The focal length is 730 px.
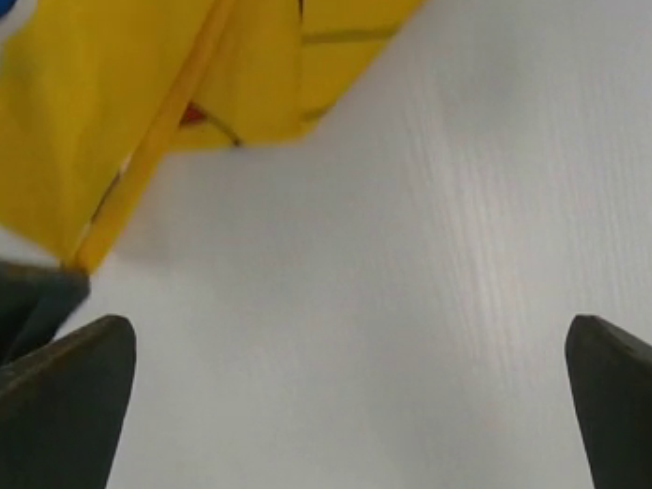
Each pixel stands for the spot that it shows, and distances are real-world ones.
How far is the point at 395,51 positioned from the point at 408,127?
33 mm

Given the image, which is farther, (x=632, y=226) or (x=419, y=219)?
(x=419, y=219)

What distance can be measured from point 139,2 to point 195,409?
8.27 inches

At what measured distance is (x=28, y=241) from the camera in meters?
0.384

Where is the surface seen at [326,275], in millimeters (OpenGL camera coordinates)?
(0, -14, -349)

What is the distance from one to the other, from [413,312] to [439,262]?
2.8 cm

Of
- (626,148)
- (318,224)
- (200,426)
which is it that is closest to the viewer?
(626,148)

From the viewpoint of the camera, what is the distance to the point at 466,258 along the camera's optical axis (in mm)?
323

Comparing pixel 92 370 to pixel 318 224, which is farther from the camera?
pixel 318 224

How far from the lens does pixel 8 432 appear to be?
0.326 feet

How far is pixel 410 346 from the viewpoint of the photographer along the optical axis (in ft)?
1.136

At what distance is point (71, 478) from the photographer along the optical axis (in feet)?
0.395

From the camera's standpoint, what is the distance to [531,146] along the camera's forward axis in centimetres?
29.9

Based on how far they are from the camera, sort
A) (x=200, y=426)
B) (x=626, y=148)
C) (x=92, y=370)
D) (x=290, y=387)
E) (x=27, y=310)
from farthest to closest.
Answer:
1. (x=200, y=426)
2. (x=290, y=387)
3. (x=27, y=310)
4. (x=626, y=148)
5. (x=92, y=370)

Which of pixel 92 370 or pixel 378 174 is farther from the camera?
pixel 378 174

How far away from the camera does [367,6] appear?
303mm

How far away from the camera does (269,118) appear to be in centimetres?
33.3

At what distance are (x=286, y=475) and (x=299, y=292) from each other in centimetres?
10.7

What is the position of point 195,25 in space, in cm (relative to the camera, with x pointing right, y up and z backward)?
(-5.8, 9.8, -32.8)

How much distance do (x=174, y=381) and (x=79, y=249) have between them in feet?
0.285

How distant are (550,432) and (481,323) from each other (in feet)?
0.201

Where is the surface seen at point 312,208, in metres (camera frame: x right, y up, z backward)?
(-0.006, 0.017, -0.340)

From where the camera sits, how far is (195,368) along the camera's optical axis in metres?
0.392
